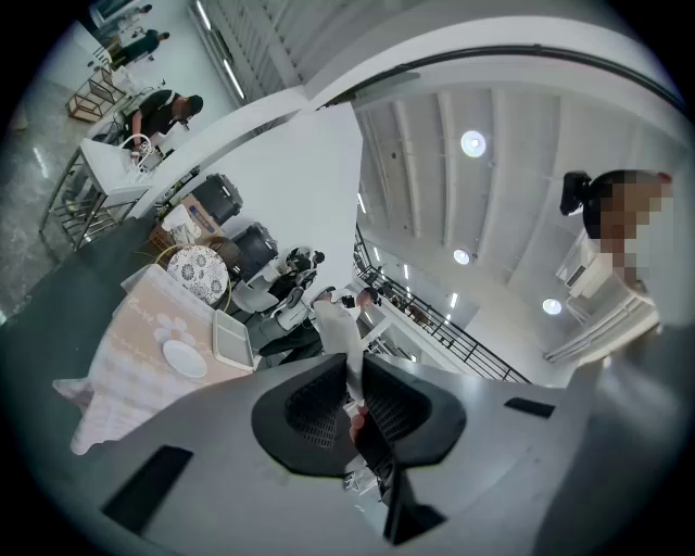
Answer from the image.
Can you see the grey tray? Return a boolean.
true
